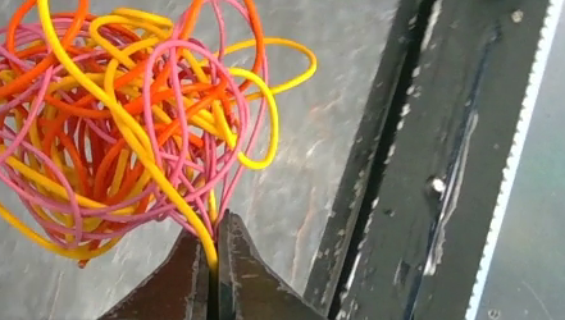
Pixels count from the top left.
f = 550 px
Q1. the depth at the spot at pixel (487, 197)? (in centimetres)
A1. 46.7

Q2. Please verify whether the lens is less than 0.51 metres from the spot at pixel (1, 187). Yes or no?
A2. yes

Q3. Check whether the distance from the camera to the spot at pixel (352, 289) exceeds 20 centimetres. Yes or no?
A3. yes

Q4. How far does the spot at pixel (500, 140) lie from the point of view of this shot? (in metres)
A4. 0.475

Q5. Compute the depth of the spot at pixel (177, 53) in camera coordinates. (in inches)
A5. 5.0

